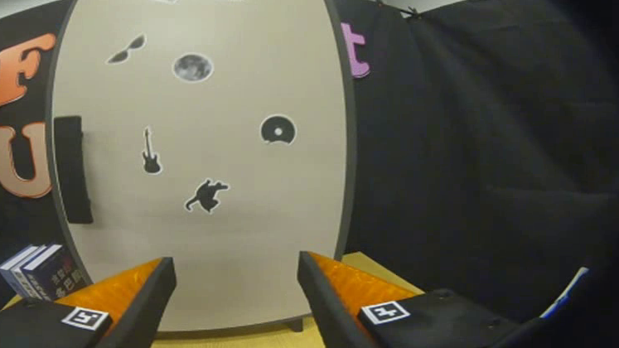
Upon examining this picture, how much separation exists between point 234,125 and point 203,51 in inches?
3.68

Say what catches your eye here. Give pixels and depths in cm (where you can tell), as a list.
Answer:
- animal-like silhouette (206, 195): 25.7 cm
- cabinet door (203, 149): 24.7 cm
- guitar (148, 155): 22.5 cm
- round moon-like disc (192, 67): 22.8 cm
- black handle (72, 170): 18.6 cm
- books (41, 271)

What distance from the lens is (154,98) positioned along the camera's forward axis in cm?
21.8

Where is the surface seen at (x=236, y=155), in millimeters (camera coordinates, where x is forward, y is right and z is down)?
(263, -72, -21)

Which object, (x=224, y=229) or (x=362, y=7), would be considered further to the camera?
(x=362, y=7)

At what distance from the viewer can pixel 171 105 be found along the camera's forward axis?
0.743 ft

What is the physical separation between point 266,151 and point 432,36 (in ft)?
4.083

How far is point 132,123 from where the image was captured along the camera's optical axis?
0.698 ft

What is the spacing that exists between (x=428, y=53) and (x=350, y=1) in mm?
449

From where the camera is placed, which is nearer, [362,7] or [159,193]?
[159,193]

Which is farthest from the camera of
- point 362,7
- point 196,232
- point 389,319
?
point 362,7

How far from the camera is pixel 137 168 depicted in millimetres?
223

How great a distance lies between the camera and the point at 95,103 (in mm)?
192

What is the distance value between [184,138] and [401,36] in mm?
1207

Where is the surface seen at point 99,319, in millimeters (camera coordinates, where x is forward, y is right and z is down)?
(58, -66, 60)

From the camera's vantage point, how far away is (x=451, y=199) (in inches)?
44.00

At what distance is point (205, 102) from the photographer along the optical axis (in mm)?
240

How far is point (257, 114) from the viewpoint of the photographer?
0.264 meters
